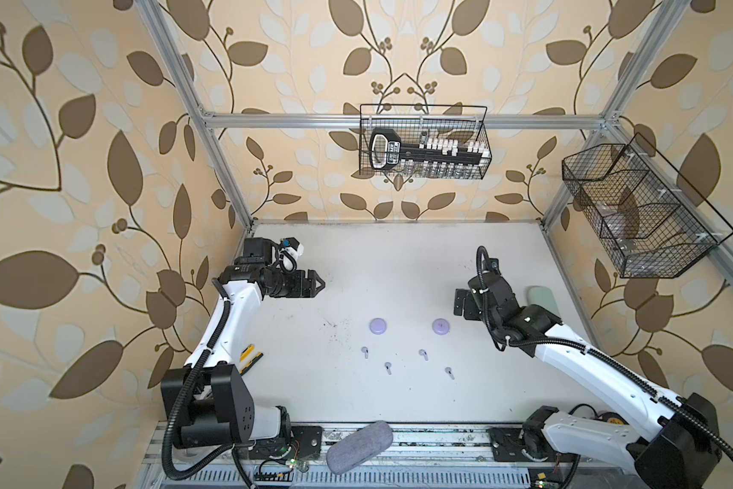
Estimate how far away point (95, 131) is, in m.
0.604
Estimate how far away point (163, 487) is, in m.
0.710
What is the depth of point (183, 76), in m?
0.835
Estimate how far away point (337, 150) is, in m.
1.025
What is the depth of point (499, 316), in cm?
59.3
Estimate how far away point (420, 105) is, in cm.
91.4
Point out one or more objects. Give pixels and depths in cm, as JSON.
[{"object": "purple round charging case", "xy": [378, 326], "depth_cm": 94.1}, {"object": "grey felt glasses case", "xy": [372, 438], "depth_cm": 72.8}, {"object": "black socket holder rail", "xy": [388, 150], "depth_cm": 84.9}]
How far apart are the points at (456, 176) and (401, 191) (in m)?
0.288
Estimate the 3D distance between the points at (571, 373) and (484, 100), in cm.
74.5
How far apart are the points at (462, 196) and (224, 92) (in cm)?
83.9
